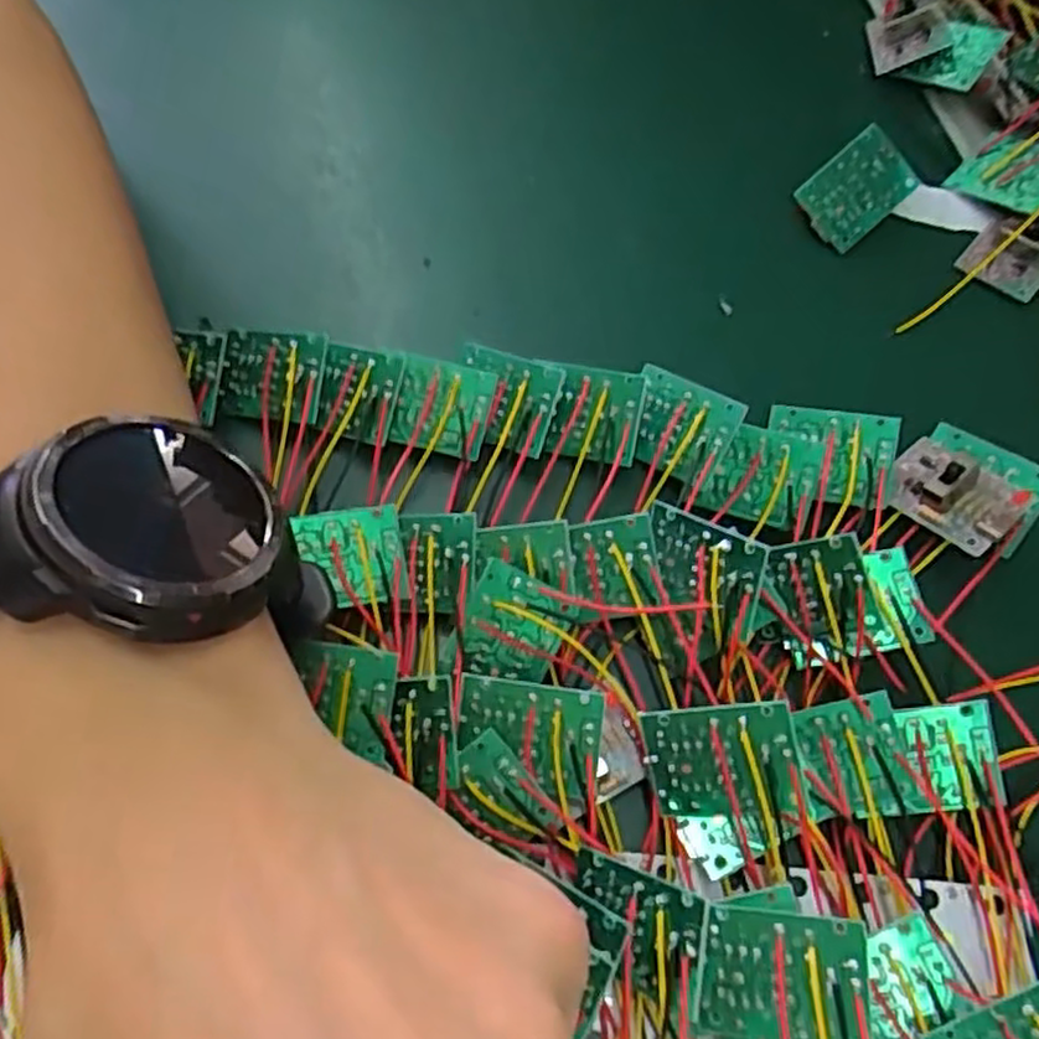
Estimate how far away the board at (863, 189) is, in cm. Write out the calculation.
Opposite edges: (811, 229), (899, 151)
True size ~ 4.0 cm
Size in pixels = sqrt((899 - 811)**2 + (229 - 151)**2) = 118 px
Focal length ~ 880 px
Depth = focal length * true size / size in pixels = 880 * 4.0 / 118 = 29.8 cm
